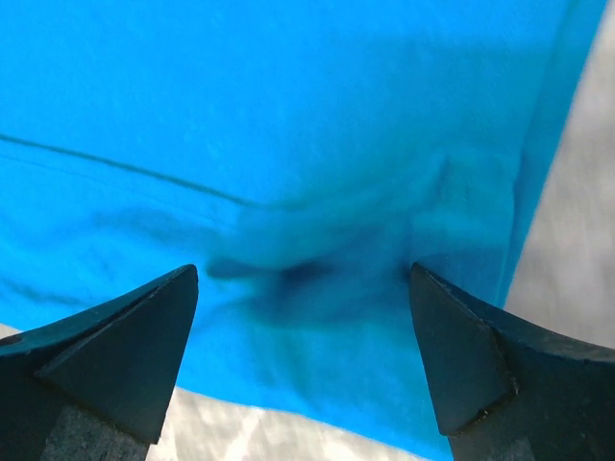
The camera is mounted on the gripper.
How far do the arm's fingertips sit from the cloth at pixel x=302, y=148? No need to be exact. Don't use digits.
five centimetres
